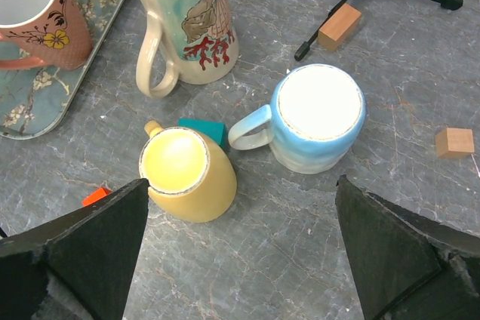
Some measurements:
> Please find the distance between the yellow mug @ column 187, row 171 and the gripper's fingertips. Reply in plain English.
Straight-line range from the fingertips to the yellow mug @ column 187, row 171: 0.111 meters.
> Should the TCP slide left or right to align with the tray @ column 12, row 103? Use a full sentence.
The lateral correction needed for the tray @ column 12, row 103 is to the left.
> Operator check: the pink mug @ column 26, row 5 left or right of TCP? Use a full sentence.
To grasp the pink mug @ column 26, row 5, the jaws have to slide left.
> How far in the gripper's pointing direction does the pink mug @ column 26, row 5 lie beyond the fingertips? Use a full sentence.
Along the gripper's pointing direction, the pink mug @ column 26, row 5 lies ahead of the fingertips by 0.245 meters.
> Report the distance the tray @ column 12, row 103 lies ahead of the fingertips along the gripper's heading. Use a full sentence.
Along where the gripper points, the separation between its tips and the tray @ column 12, row 103 is 0.208 meters.
